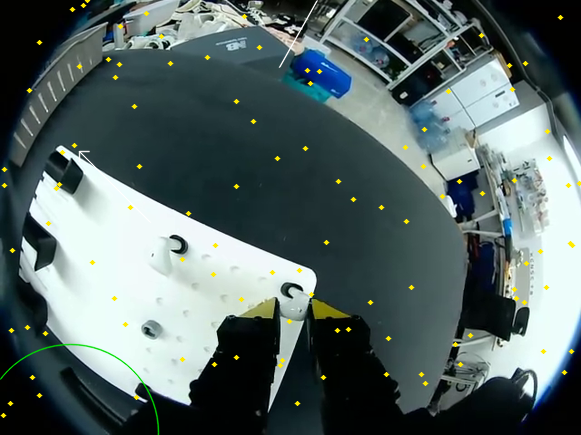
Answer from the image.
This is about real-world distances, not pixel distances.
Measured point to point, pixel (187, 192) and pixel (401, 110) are 2.882 metres apart.
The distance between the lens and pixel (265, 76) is 0.176 metres.
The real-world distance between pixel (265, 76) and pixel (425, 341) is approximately 0.421 metres.
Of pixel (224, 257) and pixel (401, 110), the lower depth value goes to pixel (224, 257).
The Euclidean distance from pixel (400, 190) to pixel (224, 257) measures 0.223 metres.
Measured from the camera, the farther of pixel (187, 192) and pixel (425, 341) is pixel (425, 341).
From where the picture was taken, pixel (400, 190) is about 0.221 metres away.
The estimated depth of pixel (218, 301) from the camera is 0.110 metres.
